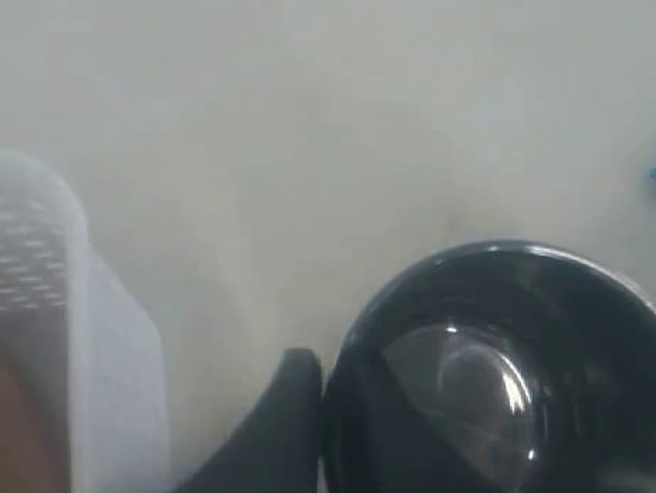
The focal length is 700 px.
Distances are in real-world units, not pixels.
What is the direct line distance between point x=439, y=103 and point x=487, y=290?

8.7 cm

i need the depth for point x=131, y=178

21.3 cm

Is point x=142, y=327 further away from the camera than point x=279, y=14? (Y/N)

N

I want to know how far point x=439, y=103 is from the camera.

21.9 cm

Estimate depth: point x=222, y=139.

21.6 cm

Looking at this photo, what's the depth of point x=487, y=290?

15.1 cm

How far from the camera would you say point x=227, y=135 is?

21.7 cm

